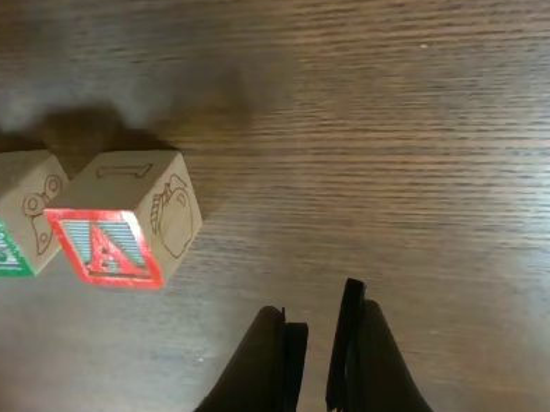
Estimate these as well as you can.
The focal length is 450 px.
How wide is the cube at (123, 217), so I know how far to open the claw? No need to be exact. 5 centimeters.
